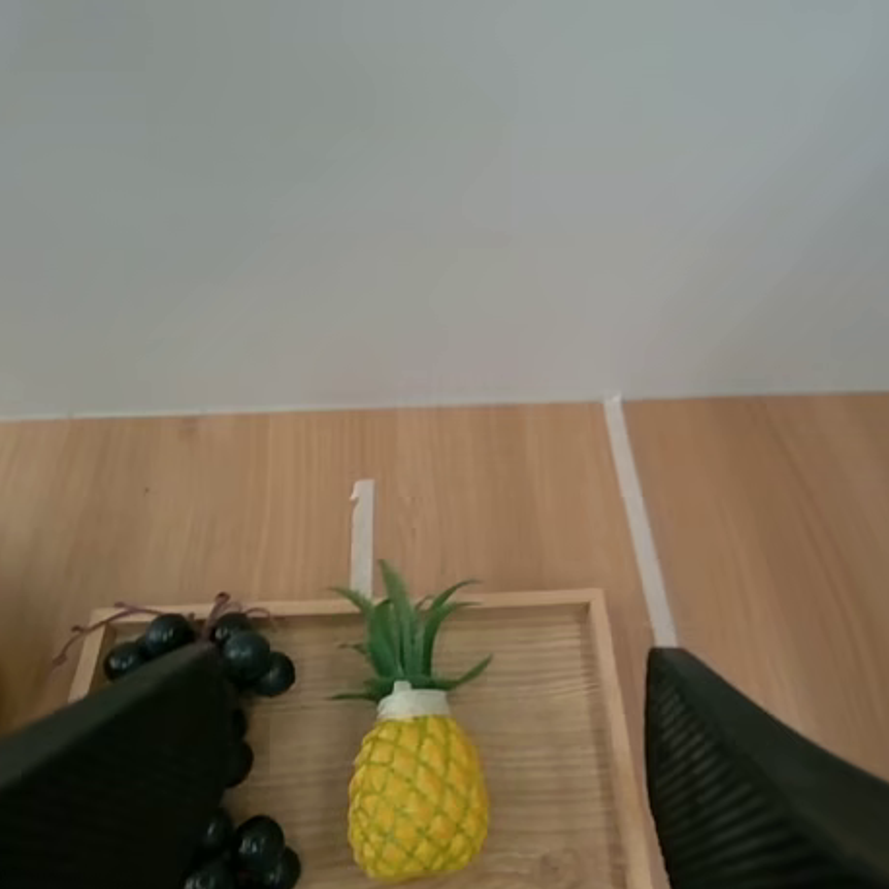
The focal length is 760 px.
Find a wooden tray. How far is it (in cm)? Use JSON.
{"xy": [563, 864], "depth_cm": 33.5}
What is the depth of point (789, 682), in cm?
39.9
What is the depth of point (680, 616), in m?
0.42
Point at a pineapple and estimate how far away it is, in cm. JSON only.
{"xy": [416, 820], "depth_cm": 29.1}
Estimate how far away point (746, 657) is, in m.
0.41
